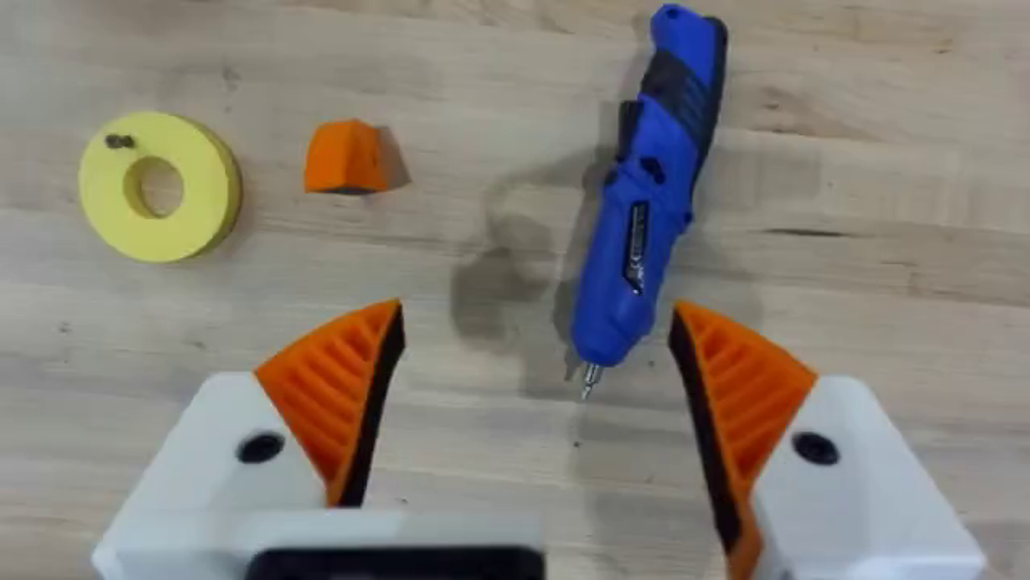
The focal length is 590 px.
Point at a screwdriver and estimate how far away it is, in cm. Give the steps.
Pixel: (667, 121)
Edges: (602, 195), (691, 218)
Apparent size = √((691 − 602)² + (218 − 195)²) = 92 px
Actual size ≈ 5.2 cm
Distance from the camera = focal length × actual size ÷ apparent size = 590 × 5.2 ÷ 92 = 33.3 cm
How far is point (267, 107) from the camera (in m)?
0.357
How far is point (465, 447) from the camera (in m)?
0.383
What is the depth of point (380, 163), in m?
0.360
